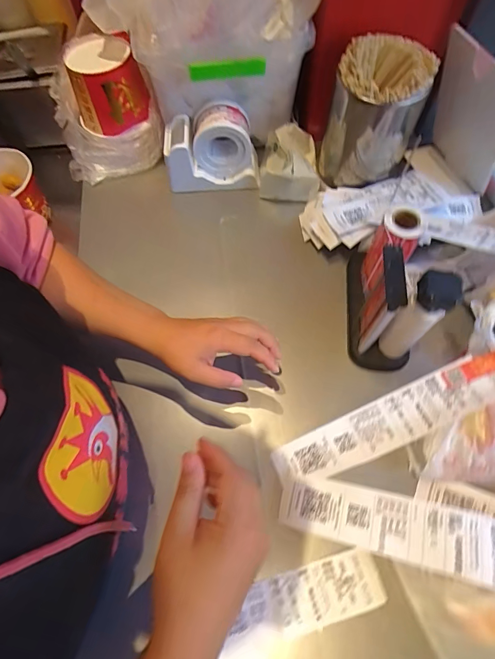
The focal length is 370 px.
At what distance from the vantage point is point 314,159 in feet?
2.12

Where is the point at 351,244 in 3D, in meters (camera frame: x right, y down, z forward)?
(0.151, -0.124, 0.536)

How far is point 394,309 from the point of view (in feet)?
1.24

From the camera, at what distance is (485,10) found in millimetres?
465

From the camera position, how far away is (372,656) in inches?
14.46

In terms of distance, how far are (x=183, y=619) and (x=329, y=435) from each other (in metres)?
0.25

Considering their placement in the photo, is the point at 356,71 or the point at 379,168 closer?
the point at 356,71

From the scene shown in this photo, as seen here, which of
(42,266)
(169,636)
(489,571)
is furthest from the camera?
(42,266)

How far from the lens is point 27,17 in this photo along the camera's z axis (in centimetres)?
71.9

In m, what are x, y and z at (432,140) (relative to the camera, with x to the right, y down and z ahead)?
(0.327, -0.334, 0.653)

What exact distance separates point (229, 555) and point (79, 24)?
96.5 cm

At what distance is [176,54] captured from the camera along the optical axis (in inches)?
19.84

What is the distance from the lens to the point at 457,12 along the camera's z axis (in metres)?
0.56

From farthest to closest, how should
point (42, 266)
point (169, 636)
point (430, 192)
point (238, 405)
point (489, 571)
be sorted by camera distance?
point (430, 192)
point (238, 405)
point (42, 266)
point (489, 571)
point (169, 636)

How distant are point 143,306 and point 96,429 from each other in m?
0.16

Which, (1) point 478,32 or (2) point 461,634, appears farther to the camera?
(1) point 478,32

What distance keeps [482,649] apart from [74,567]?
360 mm

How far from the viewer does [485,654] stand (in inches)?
12.99

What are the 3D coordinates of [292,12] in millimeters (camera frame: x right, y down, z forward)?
(63, -446, 519)

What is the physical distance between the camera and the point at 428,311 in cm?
37.5

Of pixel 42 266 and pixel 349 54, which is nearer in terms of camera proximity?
pixel 42 266

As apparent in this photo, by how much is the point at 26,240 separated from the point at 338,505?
0.42 metres

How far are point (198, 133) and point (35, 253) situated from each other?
33.6 centimetres
